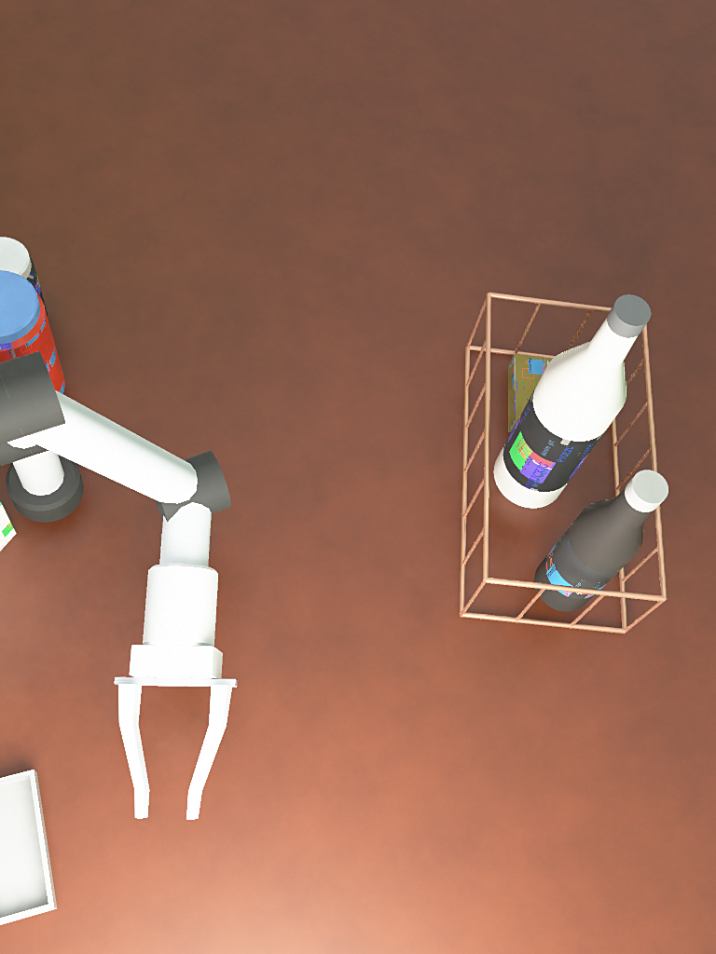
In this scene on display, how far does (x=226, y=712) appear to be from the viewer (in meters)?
0.80

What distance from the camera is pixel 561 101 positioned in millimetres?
1303

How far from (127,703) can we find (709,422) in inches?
27.61

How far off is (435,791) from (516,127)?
0.83 m

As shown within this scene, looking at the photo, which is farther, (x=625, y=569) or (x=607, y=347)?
(x=625, y=569)

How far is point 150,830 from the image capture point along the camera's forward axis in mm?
855

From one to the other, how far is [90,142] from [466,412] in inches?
21.89

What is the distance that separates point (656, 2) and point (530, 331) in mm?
624

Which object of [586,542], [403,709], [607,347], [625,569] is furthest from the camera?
[625,569]

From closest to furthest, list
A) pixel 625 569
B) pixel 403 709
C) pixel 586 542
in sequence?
1. pixel 586 542
2. pixel 403 709
3. pixel 625 569

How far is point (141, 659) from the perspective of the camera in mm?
795

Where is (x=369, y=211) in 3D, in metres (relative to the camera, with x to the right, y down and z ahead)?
(0.014, -0.317, 1.183)

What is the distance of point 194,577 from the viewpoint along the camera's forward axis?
812 mm

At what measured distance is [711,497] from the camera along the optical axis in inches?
42.02

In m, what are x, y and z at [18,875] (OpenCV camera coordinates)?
(-0.283, 0.332, 0.825)

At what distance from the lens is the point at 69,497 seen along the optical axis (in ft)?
3.10

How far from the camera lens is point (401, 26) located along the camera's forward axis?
4.358 ft

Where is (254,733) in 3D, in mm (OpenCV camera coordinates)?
(-94, 234, 902)

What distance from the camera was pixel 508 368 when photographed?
1.10 m

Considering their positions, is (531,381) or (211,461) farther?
(531,381)

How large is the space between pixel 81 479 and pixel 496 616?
0.43 meters
